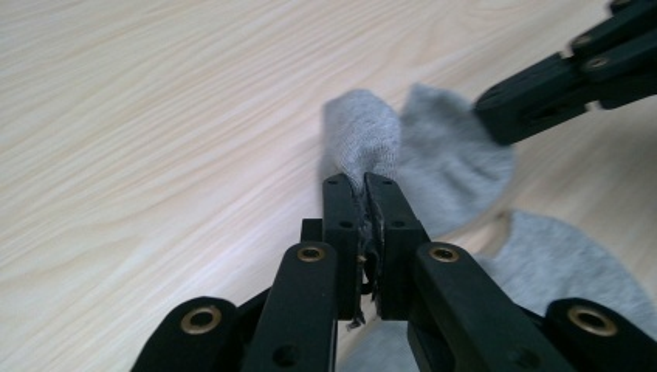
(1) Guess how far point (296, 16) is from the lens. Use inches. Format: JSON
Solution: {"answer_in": 10.6}
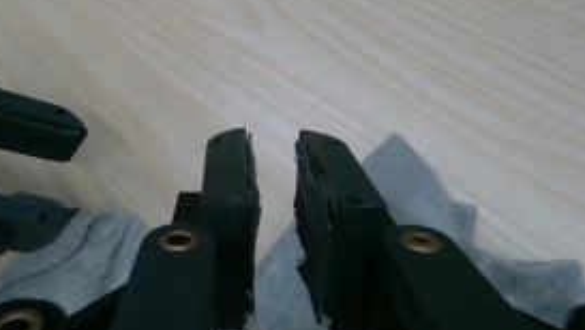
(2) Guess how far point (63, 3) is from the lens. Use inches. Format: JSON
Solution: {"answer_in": 9.6}
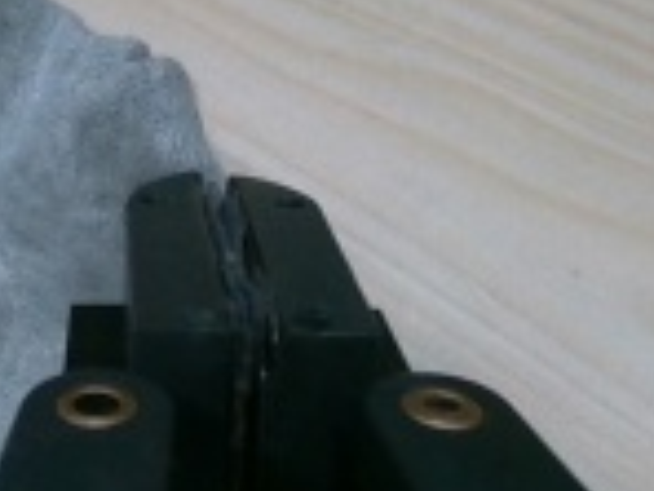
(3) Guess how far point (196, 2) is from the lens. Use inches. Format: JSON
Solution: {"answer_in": 8.9}
